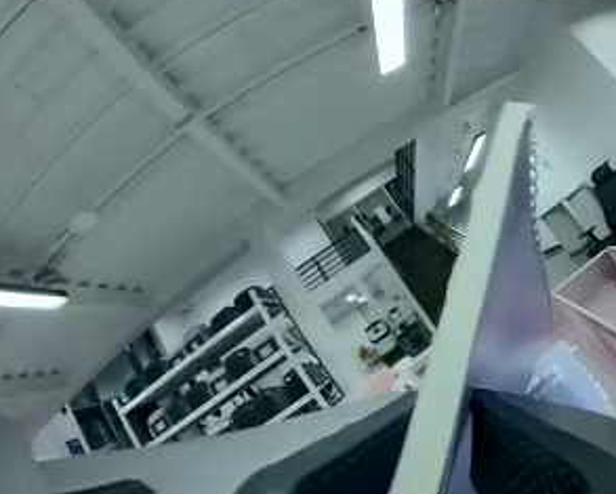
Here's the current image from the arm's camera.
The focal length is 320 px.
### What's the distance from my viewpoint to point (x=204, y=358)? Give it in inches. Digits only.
127.0

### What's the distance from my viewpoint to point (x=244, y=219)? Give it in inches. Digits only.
140.2

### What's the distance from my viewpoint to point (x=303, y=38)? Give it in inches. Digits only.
77.4

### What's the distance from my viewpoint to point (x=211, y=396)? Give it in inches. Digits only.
123.2

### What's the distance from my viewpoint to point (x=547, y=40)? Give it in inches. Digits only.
90.2

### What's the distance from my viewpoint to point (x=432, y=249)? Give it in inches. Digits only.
234.9

